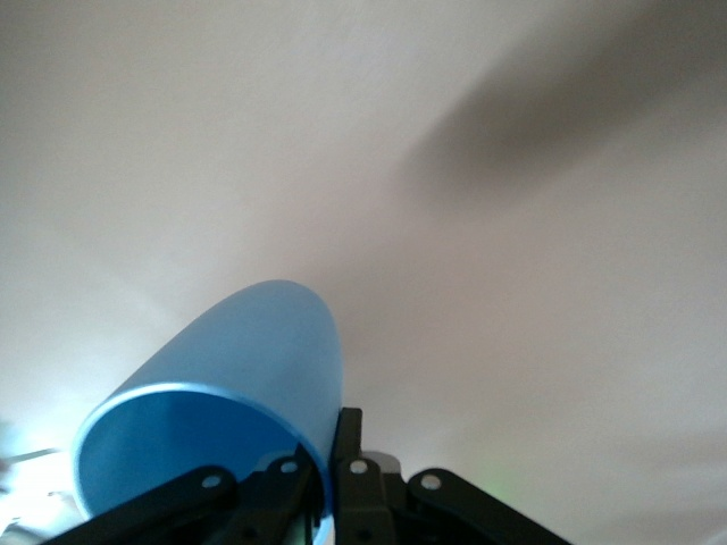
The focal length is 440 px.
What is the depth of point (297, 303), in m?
0.181
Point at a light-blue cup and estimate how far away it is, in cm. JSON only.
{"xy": [245, 386], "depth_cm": 12.2}
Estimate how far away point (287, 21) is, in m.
0.309
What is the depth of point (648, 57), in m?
0.264
